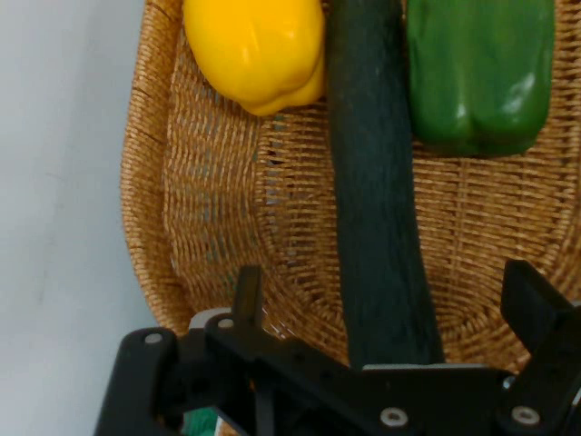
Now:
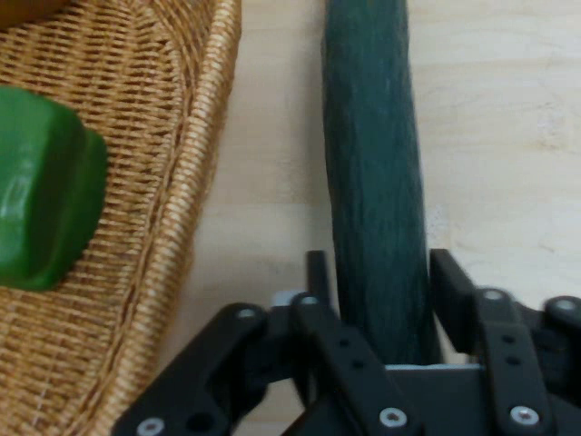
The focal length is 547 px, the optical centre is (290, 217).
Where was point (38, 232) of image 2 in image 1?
[549, 94]
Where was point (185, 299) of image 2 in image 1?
out of view
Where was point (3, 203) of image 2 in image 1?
[532, 67]
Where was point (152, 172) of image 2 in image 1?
[579, 37]
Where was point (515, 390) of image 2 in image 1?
on the gripper
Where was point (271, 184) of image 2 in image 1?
out of view
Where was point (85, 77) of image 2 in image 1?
out of view
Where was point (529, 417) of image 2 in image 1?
on the gripper
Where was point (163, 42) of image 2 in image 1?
out of view
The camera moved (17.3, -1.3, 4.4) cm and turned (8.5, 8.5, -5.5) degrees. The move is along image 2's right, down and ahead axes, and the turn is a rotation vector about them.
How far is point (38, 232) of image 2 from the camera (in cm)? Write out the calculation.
In image 1: (549, 94)
Lens distortion: small
Without the rotation = (549, 94) rotated by (-8.5, -8.5, 5.5) degrees = (458, 201)
Shift in x = 458 - 38 = 420 px
Pixels from centre = 458 - 290 = 168 px
Depth = (focal length * move right - pixels from centre * move ahead) / shift = (547 * 17.3 - 168 * 4.4) / 420 = (9463.1 - 739.2) / 420 = 8723.9 / 420 = 20.8 cm
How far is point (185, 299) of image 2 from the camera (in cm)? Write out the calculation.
In image 1: out of view, so can't triangulate
Depth by eye ~ 24.3 cm
